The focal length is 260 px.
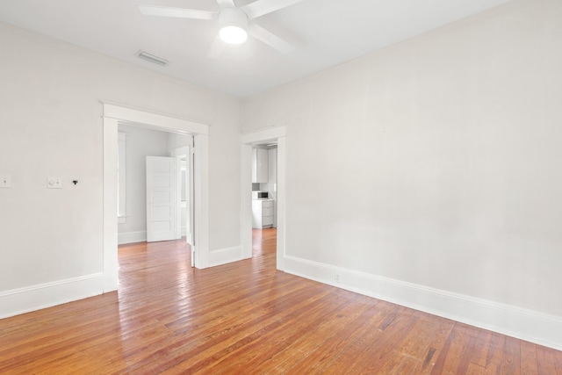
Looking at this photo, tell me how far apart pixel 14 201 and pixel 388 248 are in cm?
399

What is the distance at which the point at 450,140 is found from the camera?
8.63 ft

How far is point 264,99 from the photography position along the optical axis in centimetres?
440

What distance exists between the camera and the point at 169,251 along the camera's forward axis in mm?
5355

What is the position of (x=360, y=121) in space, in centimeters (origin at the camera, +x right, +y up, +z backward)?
(99, 82, -328)

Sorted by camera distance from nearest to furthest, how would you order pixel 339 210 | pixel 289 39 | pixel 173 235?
pixel 289 39, pixel 339 210, pixel 173 235

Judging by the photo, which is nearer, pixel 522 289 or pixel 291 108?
pixel 522 289

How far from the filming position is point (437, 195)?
2.70 meters

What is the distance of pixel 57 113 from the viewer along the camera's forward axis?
293cm

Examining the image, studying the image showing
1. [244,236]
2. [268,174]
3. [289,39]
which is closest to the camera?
[289,39]

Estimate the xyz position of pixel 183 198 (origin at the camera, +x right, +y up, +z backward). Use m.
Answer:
(-2.78, -0.30, -7.48)

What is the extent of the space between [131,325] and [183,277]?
4.49 ft

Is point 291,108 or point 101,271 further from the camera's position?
point 291,108

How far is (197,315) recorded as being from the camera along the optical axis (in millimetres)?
2646

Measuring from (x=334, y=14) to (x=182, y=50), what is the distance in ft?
5.83

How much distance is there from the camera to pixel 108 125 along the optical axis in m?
3.27

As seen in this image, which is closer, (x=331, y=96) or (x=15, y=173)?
(x=15, y=173)

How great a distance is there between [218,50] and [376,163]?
2124mm

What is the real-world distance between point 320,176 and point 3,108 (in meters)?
3.54

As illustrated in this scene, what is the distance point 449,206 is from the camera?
2.63 meters

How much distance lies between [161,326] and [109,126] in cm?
243

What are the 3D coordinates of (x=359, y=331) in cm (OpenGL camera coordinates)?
(70, -129, -236)

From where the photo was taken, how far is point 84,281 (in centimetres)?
307
